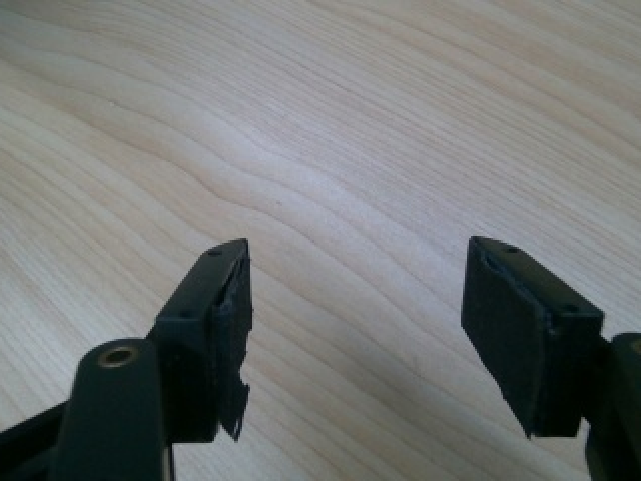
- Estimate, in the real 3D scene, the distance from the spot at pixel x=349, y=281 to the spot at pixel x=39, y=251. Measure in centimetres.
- 12.0 cm
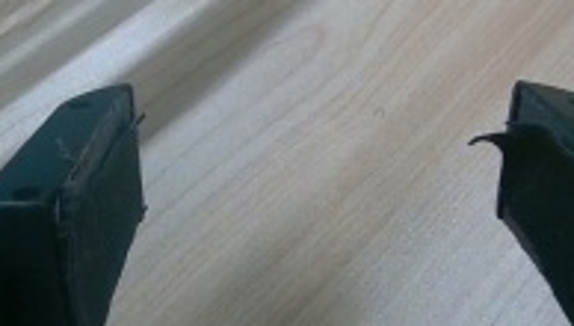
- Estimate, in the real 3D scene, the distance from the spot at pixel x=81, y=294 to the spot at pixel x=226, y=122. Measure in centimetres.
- 7.5 cm
